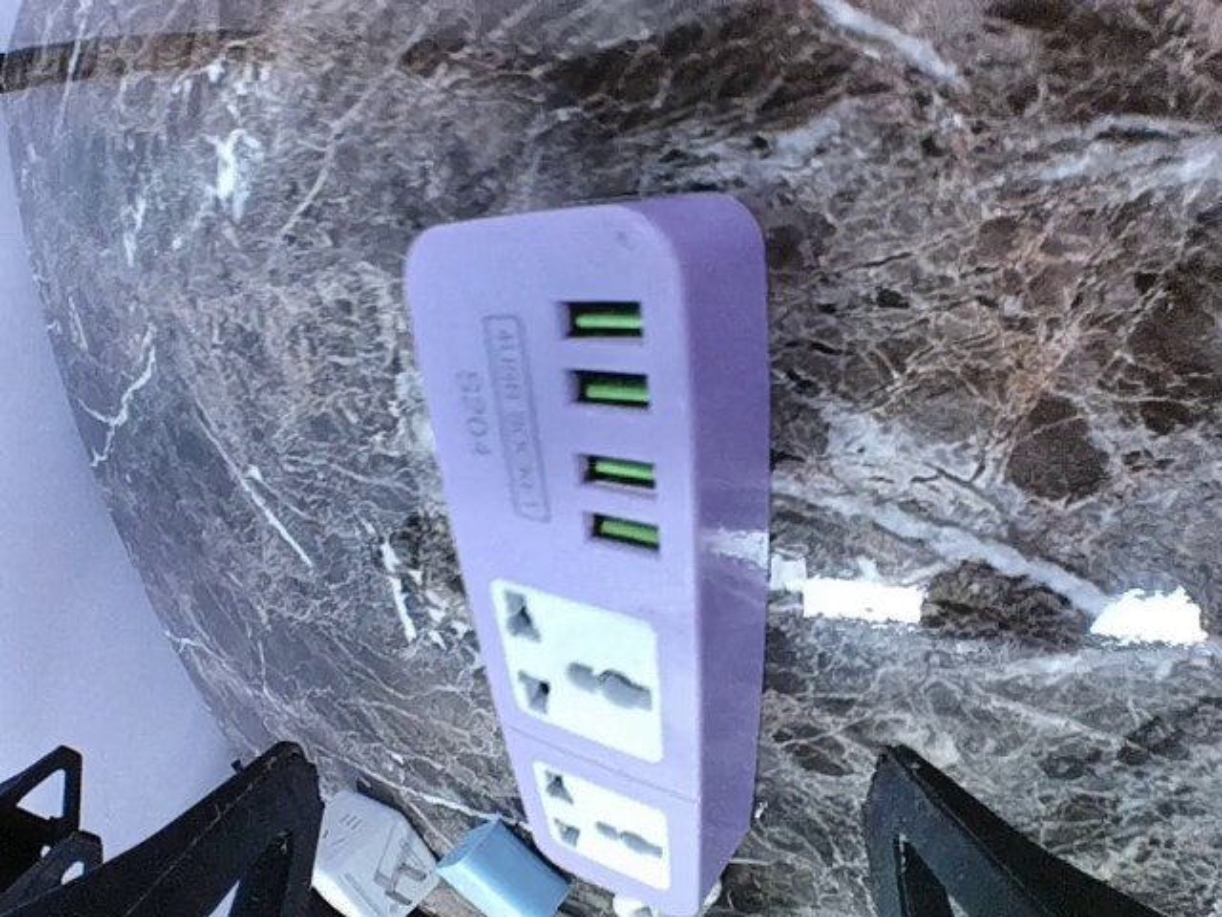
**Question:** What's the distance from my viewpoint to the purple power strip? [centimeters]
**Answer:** About 9.0 cm

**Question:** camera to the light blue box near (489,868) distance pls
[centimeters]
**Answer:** About 21.4 cm

